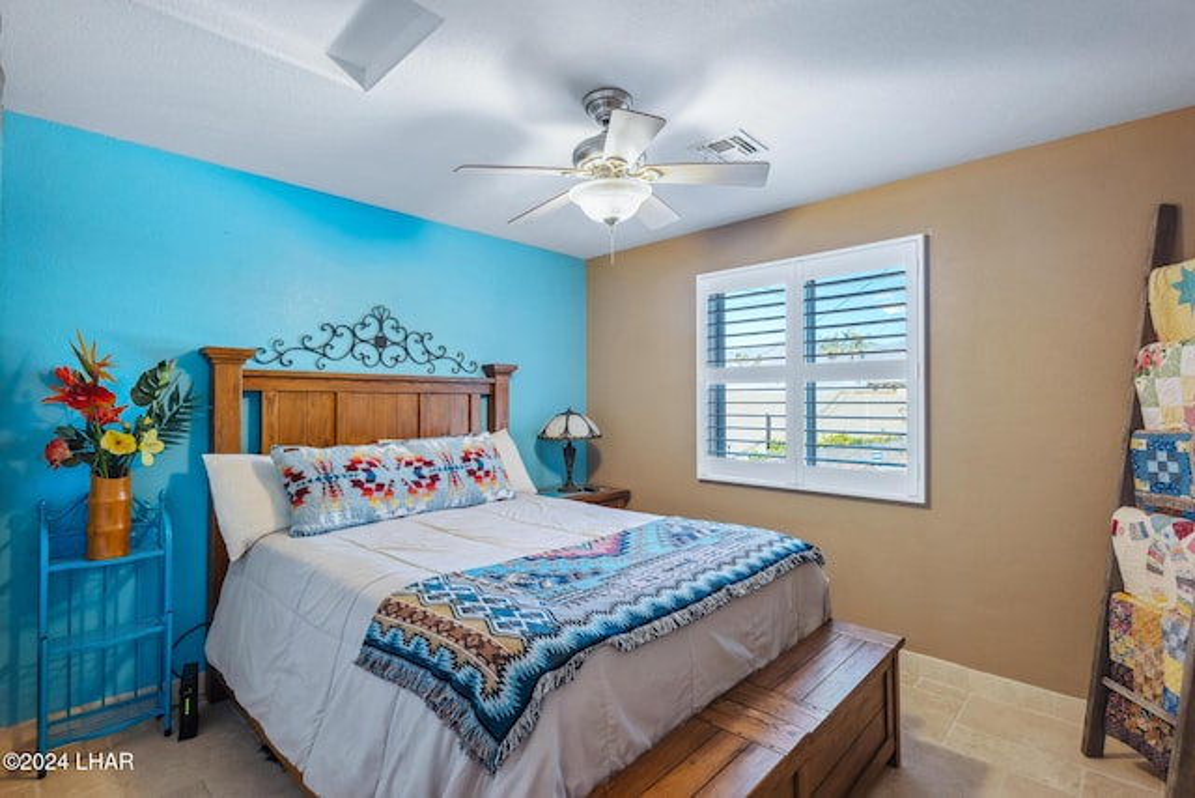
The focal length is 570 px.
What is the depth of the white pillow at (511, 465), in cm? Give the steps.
Opposite edges: (497, 430), (527, 494)
Physical size: about 42.3 cm
Apparent size = sqrt((527 - 497)^2 + (494 - 430)^2) = 71 px
Depth = focal length * physical size / apparent size = 570 * 42.3 / 71 = 339.6 cm
